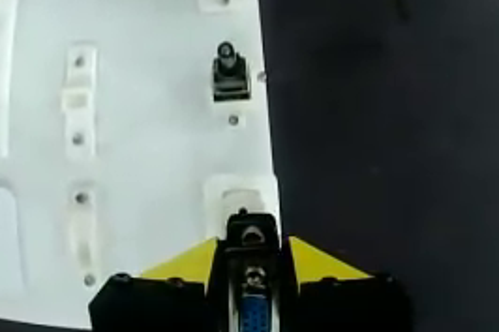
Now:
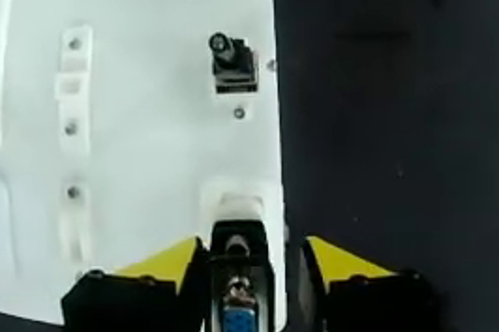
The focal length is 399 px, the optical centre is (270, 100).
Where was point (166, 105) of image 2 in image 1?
[166, 116]
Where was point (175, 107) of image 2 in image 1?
[175, 118]
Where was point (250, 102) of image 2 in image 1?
[243, 110]
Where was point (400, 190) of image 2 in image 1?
[381, 186]
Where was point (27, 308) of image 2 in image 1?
[42, 314]
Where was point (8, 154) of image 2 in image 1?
[15, 165]
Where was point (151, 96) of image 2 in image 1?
[152, 108]
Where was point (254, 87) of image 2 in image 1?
[247, 95]
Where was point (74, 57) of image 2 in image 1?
[79, 73]
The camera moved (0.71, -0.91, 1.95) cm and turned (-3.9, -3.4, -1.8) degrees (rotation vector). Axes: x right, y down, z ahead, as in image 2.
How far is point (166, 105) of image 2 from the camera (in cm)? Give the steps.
In image 1: (166, 116)
Lens distortion: small
With the camera's turn undone = (166, 116) rotated by (3.9, 3.4, 1.8) degrees = (191, 86)
Shift in x = 191 − 166 = 25 px
Pixels from centre = 191 − 270 = -79 px
Depth = (focal length × move right − pixels from centre × move ahead) ÷ shift = (399 × 0.71 − (-79) × 1.95) ÷ 25 = (283.29 − (-154.05)) ÷ 25 = 437.34 ÷ 25 = 17.5 cm
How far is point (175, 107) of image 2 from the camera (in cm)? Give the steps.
In image 1: (175, 118)
Lens distortion: small
With the camera's turn undone = (175, 118) rotated by (3.9, 3.4, 1.8) degrees = (200, 88)
Shift in x = 200 − 175 = 25 px
Pixels from centre = 200 − 270 = -70 px
Depth = (focal length × move right − pixels from centre × move ahead) ÷ shift = (399 × 0.71 − (-70) × 1.95) ÷ 25 = (283.29 − (-136.5)) ÷ 25 = 419.79 ÷ 25 = 16.8 cm
